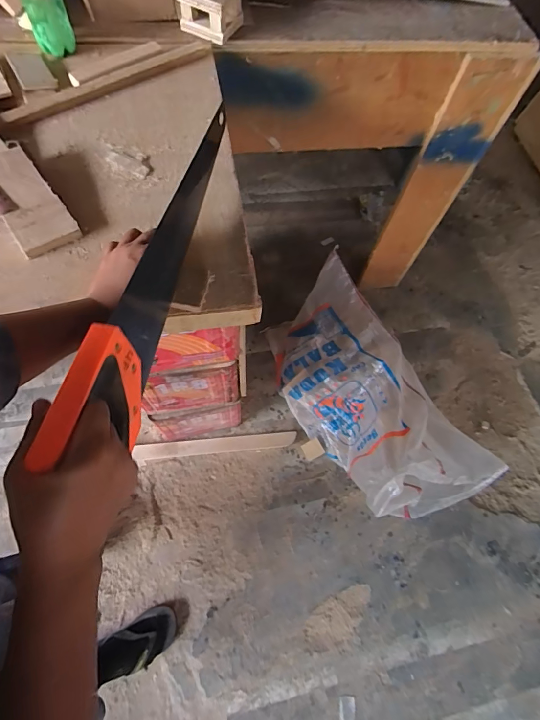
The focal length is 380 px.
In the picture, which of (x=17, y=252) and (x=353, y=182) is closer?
(x=17, y=252)

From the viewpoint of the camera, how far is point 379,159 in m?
1.672

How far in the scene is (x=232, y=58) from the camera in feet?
2.213

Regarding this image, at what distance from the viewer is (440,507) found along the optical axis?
1.027 metres

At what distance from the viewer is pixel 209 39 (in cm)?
63.9

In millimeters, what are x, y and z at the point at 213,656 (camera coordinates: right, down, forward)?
(-142, 736, 934)

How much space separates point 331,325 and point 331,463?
41.9 centimetres

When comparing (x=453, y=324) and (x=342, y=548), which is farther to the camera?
(x=453, y=324)

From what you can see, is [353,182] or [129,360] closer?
[129,360]

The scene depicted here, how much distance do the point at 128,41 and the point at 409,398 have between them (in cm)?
99.3

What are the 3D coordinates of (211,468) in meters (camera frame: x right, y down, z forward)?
(-0.177, 0.325, 1.127)

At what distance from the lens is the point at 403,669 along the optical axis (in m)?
0.926

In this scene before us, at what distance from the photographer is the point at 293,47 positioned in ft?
2.217

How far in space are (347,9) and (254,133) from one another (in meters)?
0.268

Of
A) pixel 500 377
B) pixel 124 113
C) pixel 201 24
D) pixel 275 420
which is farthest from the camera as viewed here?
pixel 500 377

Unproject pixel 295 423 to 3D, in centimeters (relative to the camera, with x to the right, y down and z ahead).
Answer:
(8.1, 20.1, 118.2)

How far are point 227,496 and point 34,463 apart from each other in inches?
35.75

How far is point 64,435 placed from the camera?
0.870 ft

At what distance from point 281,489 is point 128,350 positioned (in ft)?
2.873

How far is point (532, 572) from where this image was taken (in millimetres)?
1025

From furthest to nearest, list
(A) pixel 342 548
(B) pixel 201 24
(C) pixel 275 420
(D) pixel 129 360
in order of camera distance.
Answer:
1. (C) pixel 275 420
2. (A) pixel 342 548
3. (B) pixel 201 24
4. (D) pixel 129 360

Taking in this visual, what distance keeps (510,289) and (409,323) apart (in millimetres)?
452

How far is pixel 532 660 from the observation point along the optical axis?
935 millimetres
